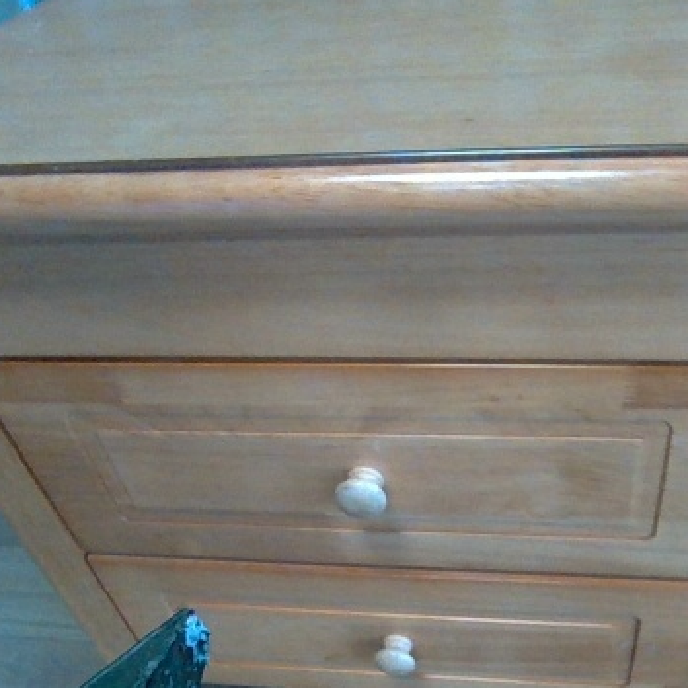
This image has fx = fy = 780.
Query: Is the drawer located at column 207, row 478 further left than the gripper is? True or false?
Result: True.
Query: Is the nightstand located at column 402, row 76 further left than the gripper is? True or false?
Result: True.
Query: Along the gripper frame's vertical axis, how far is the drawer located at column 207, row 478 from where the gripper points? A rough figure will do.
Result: Down: 14 centimeters.
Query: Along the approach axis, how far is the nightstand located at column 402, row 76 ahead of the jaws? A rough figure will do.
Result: 29 centimeters.
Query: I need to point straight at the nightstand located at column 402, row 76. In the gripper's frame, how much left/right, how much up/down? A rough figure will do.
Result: Left: 3 centimeters; up: 4 centimeters.
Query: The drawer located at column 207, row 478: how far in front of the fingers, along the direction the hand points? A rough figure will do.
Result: 27 centimeters.
